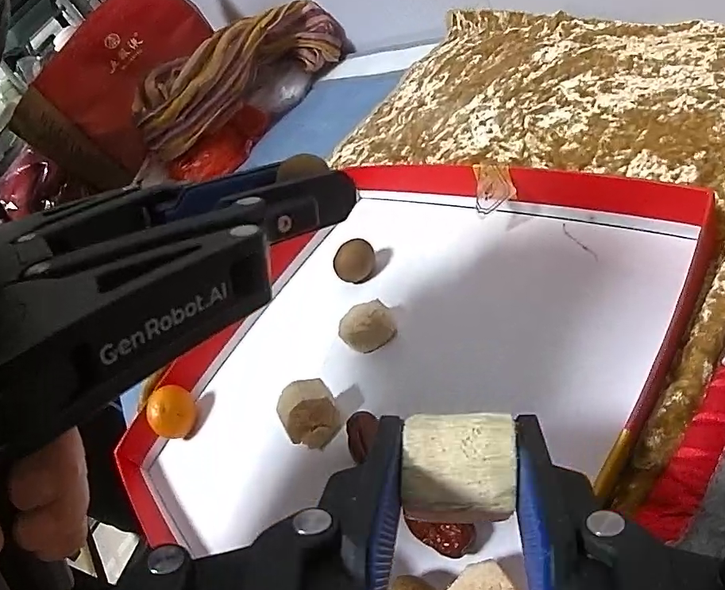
Operator: Work out which of the point at (402, 242) and the point at (598, 349) is closer to the camera.
Robot: The point at (598, 349)
Operator: So which is further, the point at (161, 98) or the point at (113, 372)?
Robot: The point at (161, 98)
Operator: If you measured straight from the point at (649, 277) to the point at (402, 242) with a ruler, what would you get? [inches]
Robot: 5.9 in
Operator: The point at (649, 277) — depth? [inches]
Robot: 7.0 in
Operator: What's the camera's distance to the point at (154, 459)? [inches]
Robot: 11.8 in
Operator: depth of the point at (548, 280)
[inches]
Robot: 8.3 in
